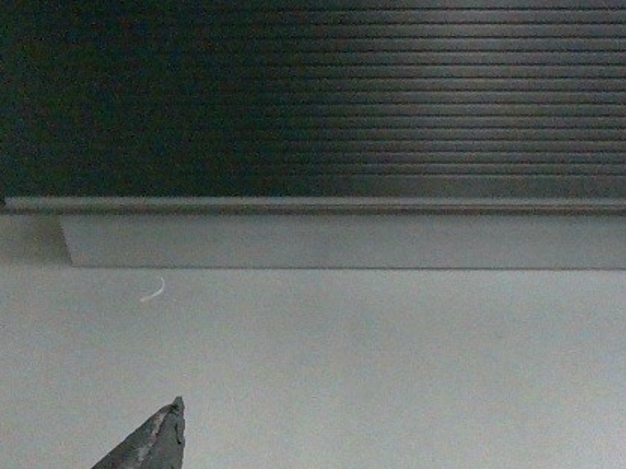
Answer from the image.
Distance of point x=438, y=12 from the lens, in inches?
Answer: Depth: 39.7 inches.
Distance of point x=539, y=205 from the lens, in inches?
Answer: Depth: 44.0 inches.
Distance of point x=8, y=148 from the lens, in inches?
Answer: Depth: 47.5 inches.
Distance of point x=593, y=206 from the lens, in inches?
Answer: Depth: 43.5 inches.
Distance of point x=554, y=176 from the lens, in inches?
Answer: Depth: 42.9 inches.
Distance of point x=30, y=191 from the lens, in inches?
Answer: Depth: 48.9 inches.
